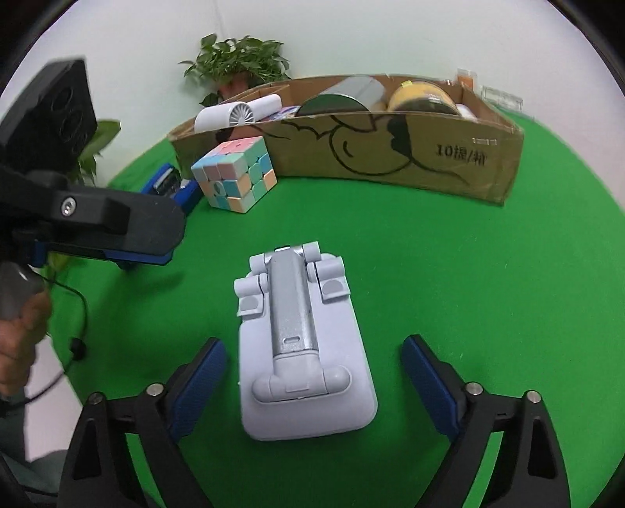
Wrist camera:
**Question:** Compute the depth of the point at column 331, row 242 in camera coordinates. I need it in inches. Just the number.
**Answer:** 7.0

**Question:** Checking: how far is the point at column 249, row 167 from my camera right now? I need it in inches. Just the number.
**Answer:** 8.0

**Question:** What is the distance between the camera and the point at column 405, row 151? I need it in inches. Just the number.
**Answer:** 7.0

**Question:** Which is further off, the point at column 421, row 219 or the point at column 249, row 362?
**Answer:** point at column 421, row 219

**Question:** How far would I have to move to get from the point at column 249, row 167 to the point at column 405, row 151 in a straight line? I need it in inches. Just the number.
**Answer:** 5.6

**Question:** Please compute the straight-line distance between the point at column 249, row 362 and the point at column 421, row 219. I need it in inches. Just the number.
**Answer:** 6.3

**Question:** How far into the scene is the point at column 131, row 322, counting from the camera? I need it in inches. Just the number.
**Answer:** 6.4

**Question:** Distance from the point at column 331, row 242 to the point at column 131, row 322? I need it in inches. Just the number.
**Answer:** 7.3

